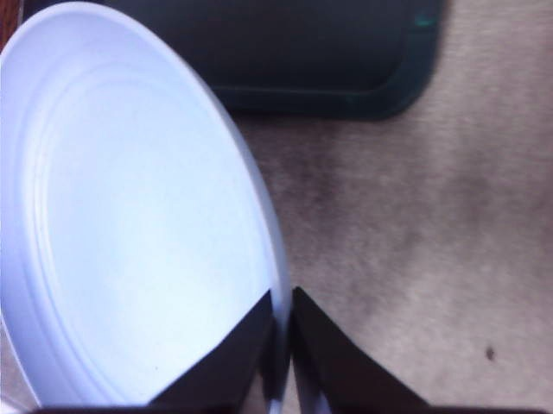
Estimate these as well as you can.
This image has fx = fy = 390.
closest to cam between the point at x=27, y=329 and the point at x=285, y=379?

The point at x=285, y=379

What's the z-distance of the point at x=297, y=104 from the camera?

About 0.183m

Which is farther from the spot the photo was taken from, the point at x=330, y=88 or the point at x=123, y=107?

The point at x=330, y=88

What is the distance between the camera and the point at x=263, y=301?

About 0.112m

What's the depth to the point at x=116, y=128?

About 0.159m

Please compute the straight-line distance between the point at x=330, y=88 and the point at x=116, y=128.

About 0.094m

